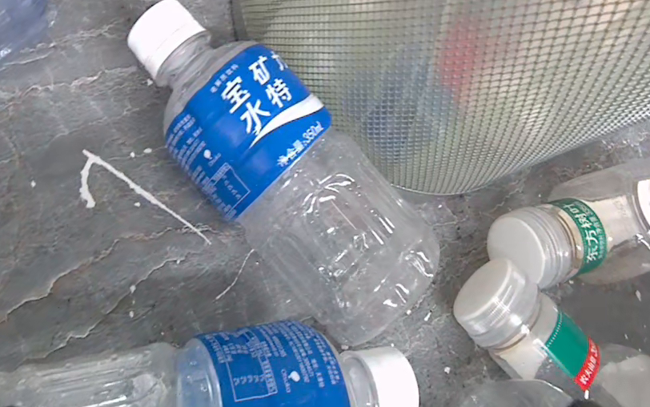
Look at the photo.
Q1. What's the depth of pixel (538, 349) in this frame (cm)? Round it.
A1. Depth: 27 centimetres.

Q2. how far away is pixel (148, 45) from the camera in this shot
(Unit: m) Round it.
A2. Maybe 0.23 metres.

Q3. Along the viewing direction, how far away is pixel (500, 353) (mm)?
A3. Pixel (500, 353) sits about 279 millimetres away.

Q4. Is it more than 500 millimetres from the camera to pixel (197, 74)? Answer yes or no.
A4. no

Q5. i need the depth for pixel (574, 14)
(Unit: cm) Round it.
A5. Depth: 17 centimetres.

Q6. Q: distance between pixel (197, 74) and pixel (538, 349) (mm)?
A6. Roughly 198 millimetres.

